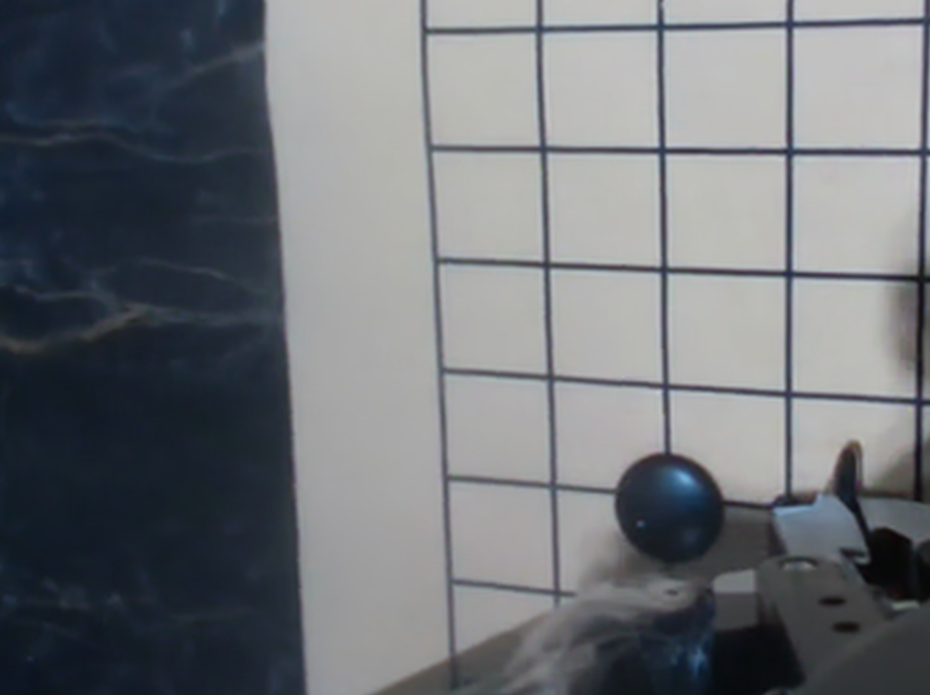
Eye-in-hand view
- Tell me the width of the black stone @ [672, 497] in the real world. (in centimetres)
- 2.2 cm
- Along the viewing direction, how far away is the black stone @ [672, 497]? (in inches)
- 9.4 in
